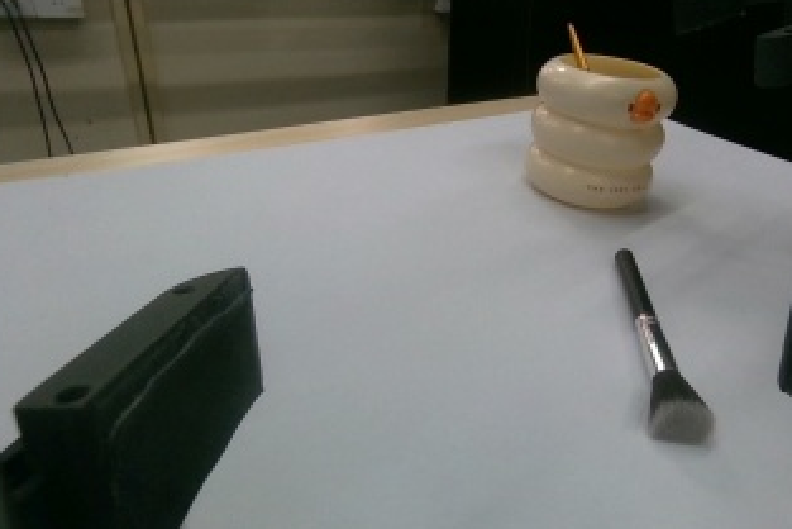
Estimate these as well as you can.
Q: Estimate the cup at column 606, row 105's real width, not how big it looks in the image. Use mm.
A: Roughly 95 mm.
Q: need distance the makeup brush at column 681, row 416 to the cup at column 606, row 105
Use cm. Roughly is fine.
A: Close to 22 cm.
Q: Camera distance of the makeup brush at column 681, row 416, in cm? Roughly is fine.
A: Maybe 22 cm.
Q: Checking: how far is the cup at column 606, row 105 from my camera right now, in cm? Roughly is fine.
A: Roughly 37 cm.
